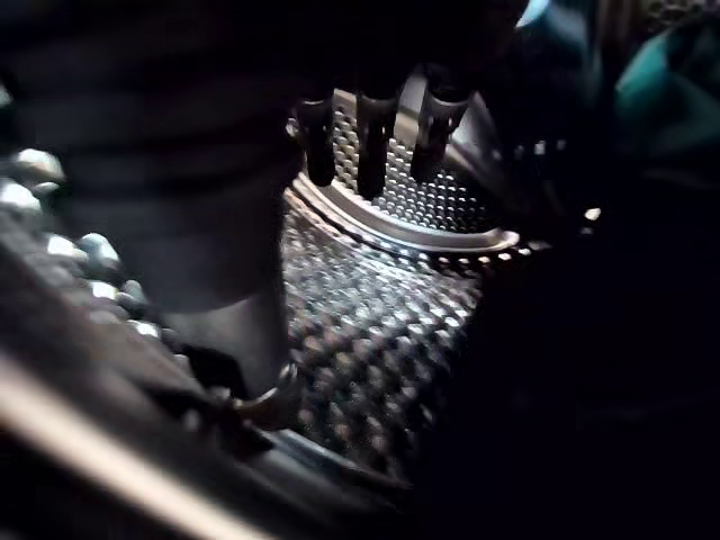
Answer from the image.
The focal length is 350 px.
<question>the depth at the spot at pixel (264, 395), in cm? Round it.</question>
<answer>8 cm</answer>
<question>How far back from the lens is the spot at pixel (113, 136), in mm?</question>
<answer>61 mm</answer>
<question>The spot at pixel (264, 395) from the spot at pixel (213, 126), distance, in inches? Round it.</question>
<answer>2 in</answer>
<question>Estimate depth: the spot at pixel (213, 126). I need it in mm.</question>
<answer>62 mm</answer>
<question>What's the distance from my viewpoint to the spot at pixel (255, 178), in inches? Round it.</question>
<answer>3 in</answer>
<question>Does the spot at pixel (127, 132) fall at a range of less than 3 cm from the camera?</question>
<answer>No</answer>
